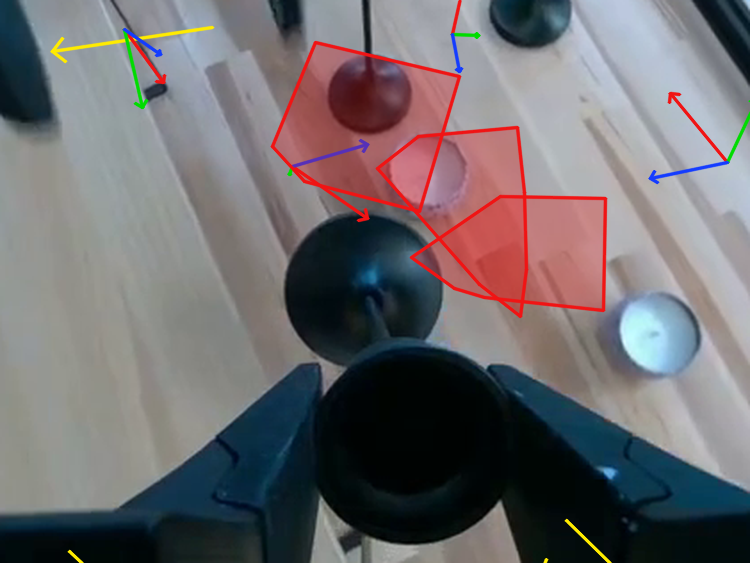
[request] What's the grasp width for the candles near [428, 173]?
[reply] 0.061 m
